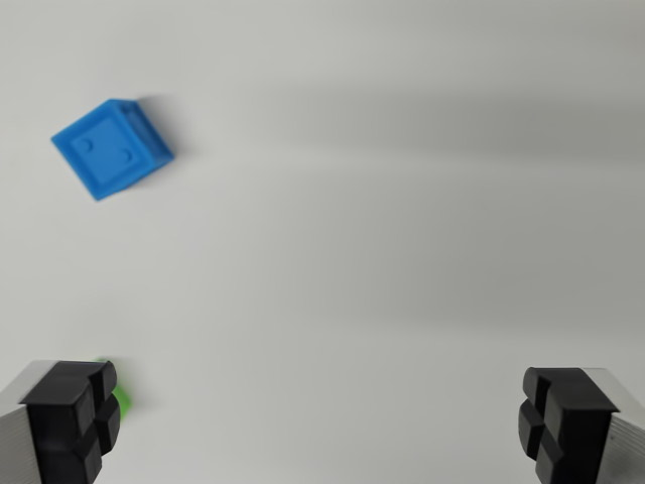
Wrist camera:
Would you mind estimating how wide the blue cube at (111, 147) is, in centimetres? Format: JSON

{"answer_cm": 7.1}

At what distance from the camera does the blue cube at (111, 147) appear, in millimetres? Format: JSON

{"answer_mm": 367}

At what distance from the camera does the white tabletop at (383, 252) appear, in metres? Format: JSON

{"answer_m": 0.437}

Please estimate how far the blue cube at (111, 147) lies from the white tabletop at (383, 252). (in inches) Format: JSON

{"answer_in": 8.9}

